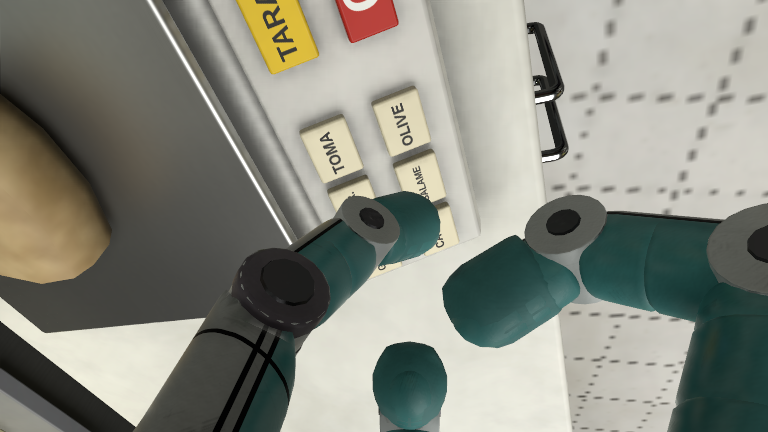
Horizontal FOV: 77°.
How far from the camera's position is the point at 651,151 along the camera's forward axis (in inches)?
53.06

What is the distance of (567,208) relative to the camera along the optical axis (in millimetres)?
83

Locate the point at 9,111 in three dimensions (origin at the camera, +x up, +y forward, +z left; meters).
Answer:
(0.056, 0.262, 0.202)

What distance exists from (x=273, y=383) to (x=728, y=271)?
2.30 inches

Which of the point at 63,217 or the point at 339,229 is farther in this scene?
the point at 63,217

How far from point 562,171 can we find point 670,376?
1.211 metres

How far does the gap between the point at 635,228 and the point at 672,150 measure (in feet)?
4.877

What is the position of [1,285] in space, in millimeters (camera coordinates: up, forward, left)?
(-58, 405, 318)

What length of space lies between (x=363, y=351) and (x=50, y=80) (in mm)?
432

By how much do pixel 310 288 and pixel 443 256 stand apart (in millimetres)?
395

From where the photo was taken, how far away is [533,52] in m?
1.205

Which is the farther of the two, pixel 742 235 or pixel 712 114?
pixel 712 114

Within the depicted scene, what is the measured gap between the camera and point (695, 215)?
147.4cm

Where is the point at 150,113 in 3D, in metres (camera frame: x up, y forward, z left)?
(0.057, 0.271, 0.130)

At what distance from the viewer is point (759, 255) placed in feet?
0.190

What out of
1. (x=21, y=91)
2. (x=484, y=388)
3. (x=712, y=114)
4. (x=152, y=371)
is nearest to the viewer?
(x=21, y=91)

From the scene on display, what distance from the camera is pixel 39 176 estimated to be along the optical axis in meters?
0.266

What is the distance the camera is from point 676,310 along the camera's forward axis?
2.65 inches

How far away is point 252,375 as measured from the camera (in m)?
0.061

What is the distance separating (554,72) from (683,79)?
3.003 feet

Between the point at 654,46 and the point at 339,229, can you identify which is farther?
the point at 654,46

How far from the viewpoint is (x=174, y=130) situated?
0.277 m

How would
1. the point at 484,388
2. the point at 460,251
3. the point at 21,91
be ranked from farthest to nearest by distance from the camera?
the point at 484,388 → the point at 460,251 → the point at 21,91
